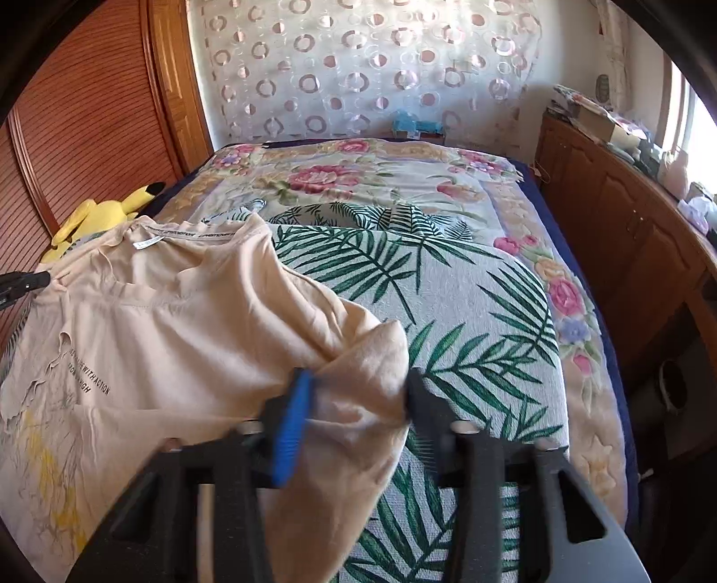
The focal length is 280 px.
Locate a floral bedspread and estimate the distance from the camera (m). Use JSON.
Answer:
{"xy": [358, 179], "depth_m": 0.802}

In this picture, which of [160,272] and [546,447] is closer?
[546,447]

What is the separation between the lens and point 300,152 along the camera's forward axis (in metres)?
1.018

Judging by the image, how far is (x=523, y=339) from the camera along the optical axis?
5.19 inches

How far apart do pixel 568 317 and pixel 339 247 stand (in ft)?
1.549

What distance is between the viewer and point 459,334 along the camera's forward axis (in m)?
0.137

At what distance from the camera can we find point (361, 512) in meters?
0.082

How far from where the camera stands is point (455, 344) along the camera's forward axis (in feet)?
0.438

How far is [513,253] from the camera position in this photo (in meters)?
0.542

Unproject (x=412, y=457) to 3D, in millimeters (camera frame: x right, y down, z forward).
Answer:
(23, 63, 101)

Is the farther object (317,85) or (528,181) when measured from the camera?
(317,85)

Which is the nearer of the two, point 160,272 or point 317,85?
point 160,272

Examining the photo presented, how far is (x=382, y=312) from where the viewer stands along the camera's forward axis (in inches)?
5.82

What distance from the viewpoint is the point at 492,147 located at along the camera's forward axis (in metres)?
1.396

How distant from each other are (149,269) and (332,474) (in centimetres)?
18.0

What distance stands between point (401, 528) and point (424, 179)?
883mm

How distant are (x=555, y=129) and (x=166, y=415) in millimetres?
1900

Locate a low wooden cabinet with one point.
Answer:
(628,224)

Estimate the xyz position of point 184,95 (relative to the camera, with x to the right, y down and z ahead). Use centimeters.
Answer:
(-117.8, -143.0, 120.1)
